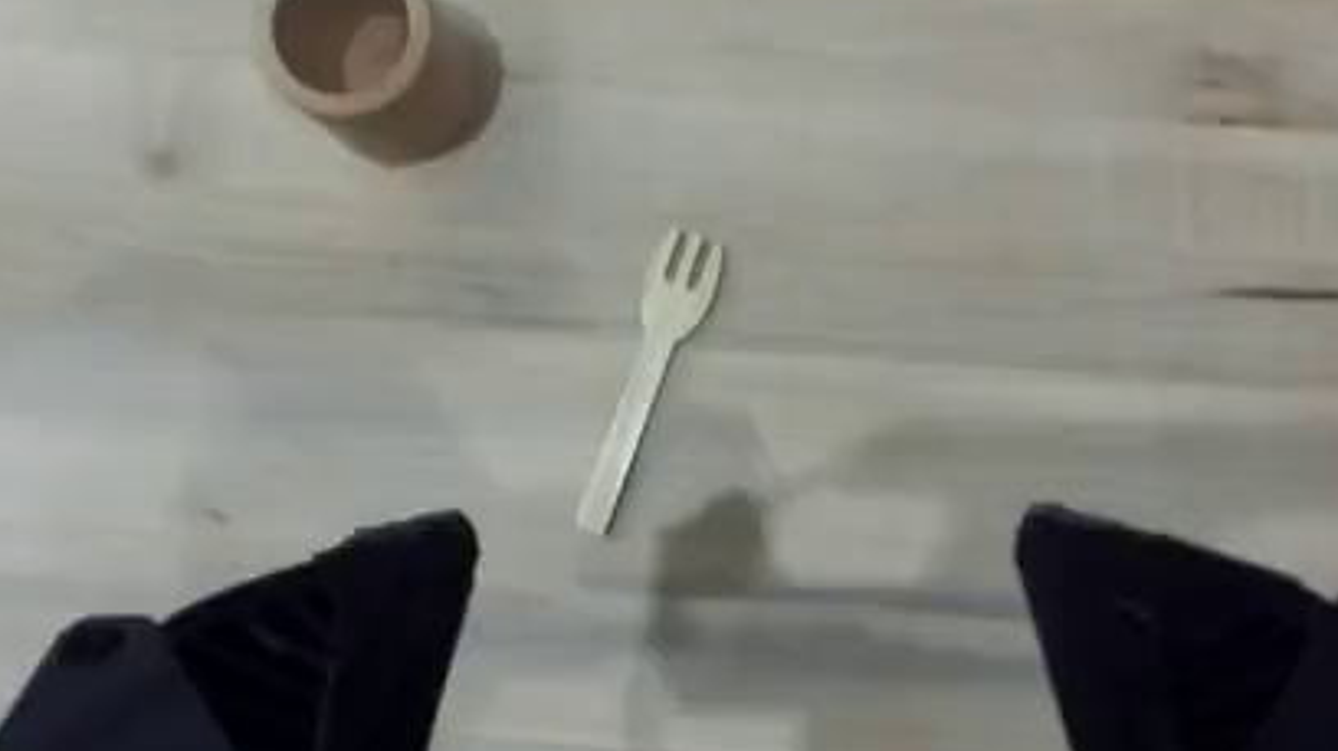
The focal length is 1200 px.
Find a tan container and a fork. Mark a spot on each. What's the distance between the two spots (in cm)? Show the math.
Tan container: at (382, 60), depth ≈ 41.4 cm
Fork: at (690, 260), depth ≈ 42.2 cm
Difference in the image plane ≈ 12.6 cm
Depth difference = 42.2 − 41.4 = 0.8 cm
Distance = √(difference in the image plane² + depth difference²) = √(12.6² + 0.8²) = 12.6 cm
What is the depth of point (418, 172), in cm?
43.2
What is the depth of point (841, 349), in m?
0.422
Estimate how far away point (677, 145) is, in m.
0.427
